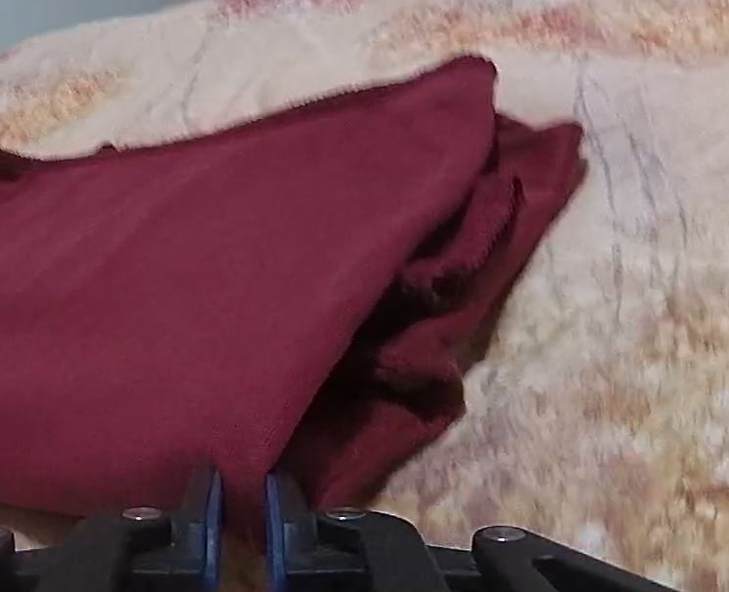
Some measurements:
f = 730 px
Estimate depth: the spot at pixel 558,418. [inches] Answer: Depth: 7.8 in.
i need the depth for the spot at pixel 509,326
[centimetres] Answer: Looks like 24.1 cm.
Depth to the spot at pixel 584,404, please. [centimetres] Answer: Estimated at 20.2 cm.
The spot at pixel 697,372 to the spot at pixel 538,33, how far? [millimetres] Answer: Roughly 286 mm in a straight line.
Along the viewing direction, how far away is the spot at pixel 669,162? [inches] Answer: About 11.2 in.
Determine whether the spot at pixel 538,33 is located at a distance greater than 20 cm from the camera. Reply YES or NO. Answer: YES
